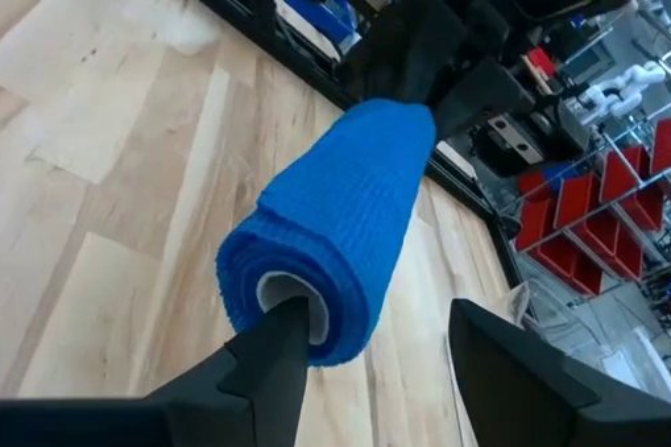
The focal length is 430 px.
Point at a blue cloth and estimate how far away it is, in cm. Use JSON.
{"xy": [320, 232], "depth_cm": 9.9}
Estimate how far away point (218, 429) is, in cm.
4.6
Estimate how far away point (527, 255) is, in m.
3.105
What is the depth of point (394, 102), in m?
0.172
